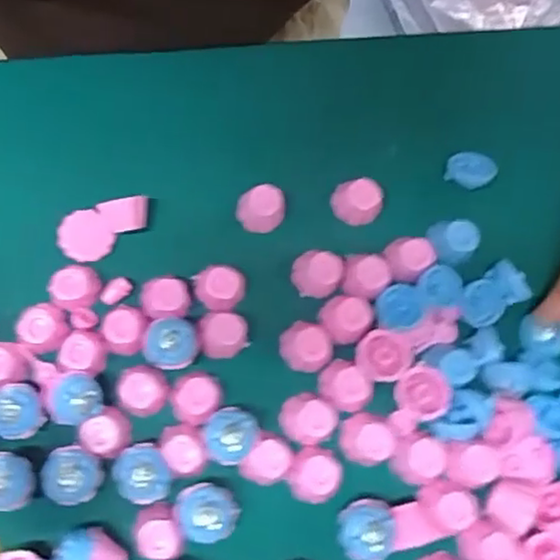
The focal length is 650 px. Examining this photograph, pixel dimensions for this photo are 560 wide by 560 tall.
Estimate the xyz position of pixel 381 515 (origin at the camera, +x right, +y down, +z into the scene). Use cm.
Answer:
(3.4, 8.6, 26.0)

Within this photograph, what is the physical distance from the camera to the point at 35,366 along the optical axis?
10.20 inches

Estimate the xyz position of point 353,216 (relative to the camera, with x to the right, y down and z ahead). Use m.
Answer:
(0.030, -0.030, 0.301)

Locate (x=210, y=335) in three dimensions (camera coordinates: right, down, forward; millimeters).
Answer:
(-30, 22, 267)

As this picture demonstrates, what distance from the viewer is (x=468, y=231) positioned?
294 millimetres

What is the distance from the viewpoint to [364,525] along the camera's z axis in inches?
10.16

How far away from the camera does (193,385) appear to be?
0.262 meters

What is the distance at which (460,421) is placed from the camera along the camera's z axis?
28.1cm

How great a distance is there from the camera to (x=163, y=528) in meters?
0.248

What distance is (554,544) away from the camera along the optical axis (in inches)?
10.97

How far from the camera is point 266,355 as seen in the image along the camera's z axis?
0.280 metres

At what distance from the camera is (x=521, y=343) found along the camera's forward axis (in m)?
0.302
